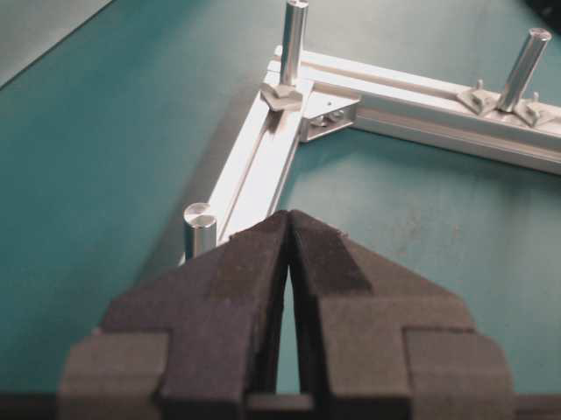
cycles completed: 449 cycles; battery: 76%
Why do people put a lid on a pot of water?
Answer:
A lid keeps the heat in, so the water boils sooner.
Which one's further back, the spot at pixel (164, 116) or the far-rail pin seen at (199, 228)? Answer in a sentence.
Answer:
It's the spot at pixel (164, 116).
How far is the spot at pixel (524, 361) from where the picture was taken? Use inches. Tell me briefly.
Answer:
Estimated at 3.4 in.
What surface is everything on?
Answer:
It is all on a flat, dark green-blue surface.
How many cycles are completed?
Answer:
449 cycles have been completed.
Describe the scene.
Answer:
Silvery metal rails meet at a corner, with shiny cylindrical posts standing up along them. Dark gripper fingers reach in from the bottom of the view.
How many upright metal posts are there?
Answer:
There are three upright metal posts.
